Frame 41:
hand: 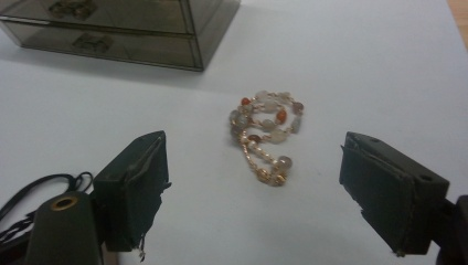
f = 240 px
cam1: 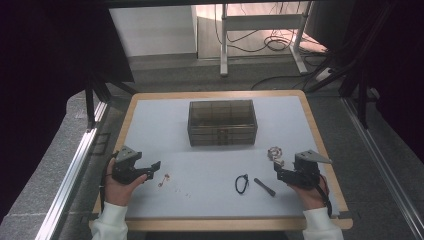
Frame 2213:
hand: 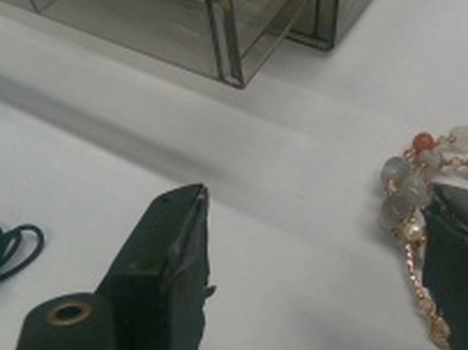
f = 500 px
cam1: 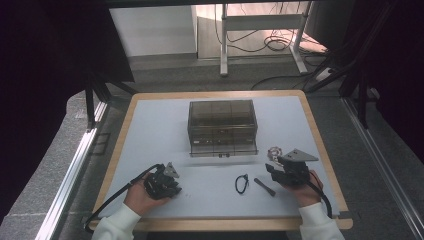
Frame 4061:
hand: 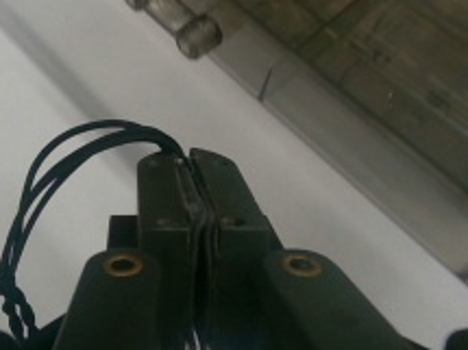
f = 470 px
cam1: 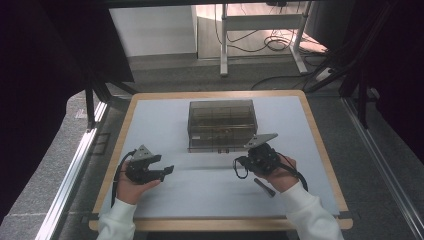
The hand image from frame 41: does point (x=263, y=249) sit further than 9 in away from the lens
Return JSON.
{"result": false}
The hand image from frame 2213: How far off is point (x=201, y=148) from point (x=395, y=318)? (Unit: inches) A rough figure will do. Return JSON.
{"result_in": 3}
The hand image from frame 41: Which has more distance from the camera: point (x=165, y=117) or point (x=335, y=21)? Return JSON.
{"result": "point (x=335, y=21)"}
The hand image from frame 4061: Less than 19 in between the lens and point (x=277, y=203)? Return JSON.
{"result": true}
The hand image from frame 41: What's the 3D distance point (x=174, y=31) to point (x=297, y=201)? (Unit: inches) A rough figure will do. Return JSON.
{"result_in": 6}
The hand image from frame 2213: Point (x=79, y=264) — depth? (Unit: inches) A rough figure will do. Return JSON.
{"result_in": 6}
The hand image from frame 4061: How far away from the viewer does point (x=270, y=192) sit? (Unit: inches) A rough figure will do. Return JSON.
{"result_in": 9}
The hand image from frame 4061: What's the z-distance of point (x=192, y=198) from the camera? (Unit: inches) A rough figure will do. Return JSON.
{"result_in": 4}
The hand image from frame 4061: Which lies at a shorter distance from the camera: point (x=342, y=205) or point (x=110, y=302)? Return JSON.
{"result": "point (x=110, y=302)"}
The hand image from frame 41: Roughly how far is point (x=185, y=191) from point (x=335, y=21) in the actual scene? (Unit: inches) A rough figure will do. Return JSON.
{"result_in": 9}
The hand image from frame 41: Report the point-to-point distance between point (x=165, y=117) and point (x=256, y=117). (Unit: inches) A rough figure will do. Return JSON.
{"result_in": 3}
